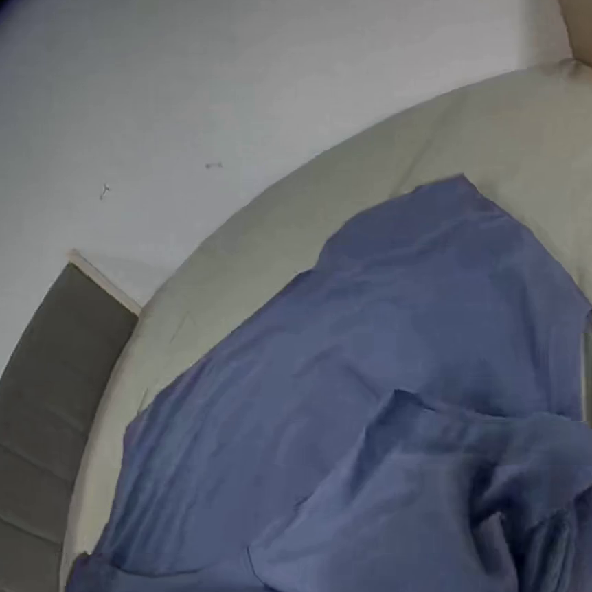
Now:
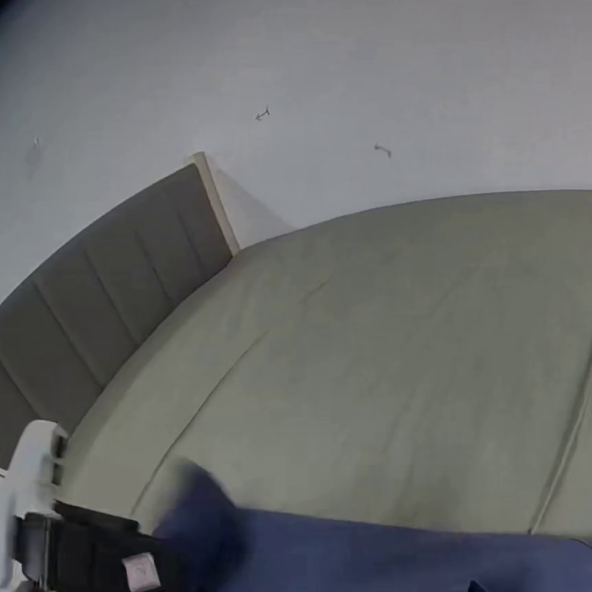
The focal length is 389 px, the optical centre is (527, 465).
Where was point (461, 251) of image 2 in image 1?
[282, 224]
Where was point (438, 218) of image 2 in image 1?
[275, 199]
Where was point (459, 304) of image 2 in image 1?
[269, 277]
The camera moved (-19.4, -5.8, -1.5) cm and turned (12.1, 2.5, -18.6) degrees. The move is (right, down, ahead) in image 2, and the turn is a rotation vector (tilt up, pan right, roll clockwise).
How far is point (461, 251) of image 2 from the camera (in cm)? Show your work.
Same point in image 1: (282, 224)
Lens distortion: too large to triangulate
Estimated depth: about 58.2 cm
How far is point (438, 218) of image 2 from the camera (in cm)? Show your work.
Same point in image 1: (275, 199)
Lens distortion: too large to triangulate
Estimated depth: about 72.5 cm
